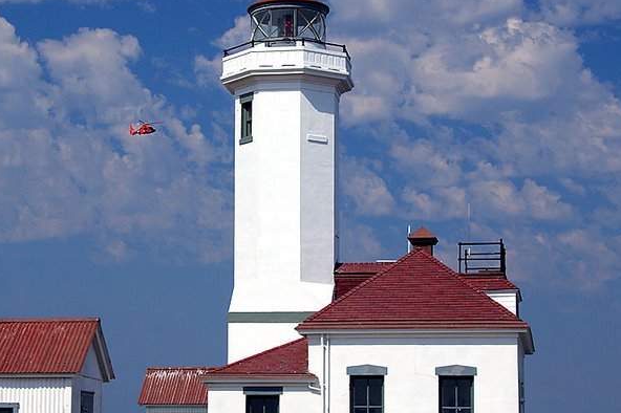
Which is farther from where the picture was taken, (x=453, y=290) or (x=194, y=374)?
(x=194, y=374)

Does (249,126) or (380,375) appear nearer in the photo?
(380,375)

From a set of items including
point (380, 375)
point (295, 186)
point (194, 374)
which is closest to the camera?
point (380, 375)

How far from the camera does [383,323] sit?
2508 centimetres

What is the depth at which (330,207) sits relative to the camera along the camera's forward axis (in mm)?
30558

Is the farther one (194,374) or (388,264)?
(194,374)

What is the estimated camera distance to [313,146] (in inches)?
1193

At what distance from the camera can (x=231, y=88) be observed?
102 ft

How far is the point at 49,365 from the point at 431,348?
8.08m

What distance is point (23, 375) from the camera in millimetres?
26086

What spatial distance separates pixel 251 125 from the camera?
3061cm

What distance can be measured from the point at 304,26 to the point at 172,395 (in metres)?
15.0

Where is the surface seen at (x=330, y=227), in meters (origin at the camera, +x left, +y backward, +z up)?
(-0.50, -30.48, -0.53)

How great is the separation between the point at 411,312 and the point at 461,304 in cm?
104

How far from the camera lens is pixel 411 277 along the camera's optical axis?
1044 inches

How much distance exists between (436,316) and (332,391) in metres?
2.63

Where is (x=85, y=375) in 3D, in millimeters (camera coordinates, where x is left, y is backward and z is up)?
(4971, -27220, -3745)

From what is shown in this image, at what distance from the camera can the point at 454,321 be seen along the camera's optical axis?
81.6 ft

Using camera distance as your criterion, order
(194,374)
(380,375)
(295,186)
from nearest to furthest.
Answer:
(380,375) < (295,186) < (194,374)

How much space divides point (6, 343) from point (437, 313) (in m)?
9.38

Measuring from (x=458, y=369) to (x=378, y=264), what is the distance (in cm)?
667

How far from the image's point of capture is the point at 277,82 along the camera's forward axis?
3028 centimetres

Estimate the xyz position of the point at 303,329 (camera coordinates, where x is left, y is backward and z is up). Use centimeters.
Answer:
(14, -2546, -253)
